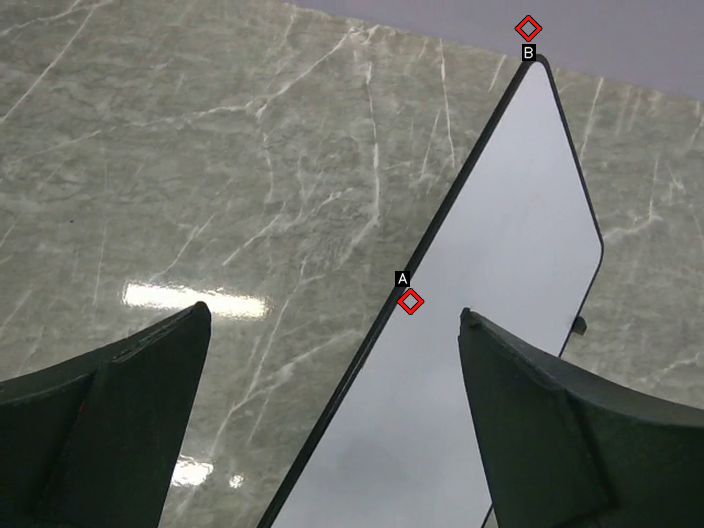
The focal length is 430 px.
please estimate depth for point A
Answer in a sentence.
Point A sits 279 millimetres from the camera.
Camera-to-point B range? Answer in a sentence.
The scene depth at point B is 538 millimetres.
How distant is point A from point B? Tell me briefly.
Straight-line distance, point B to point A: 455 millimetres.
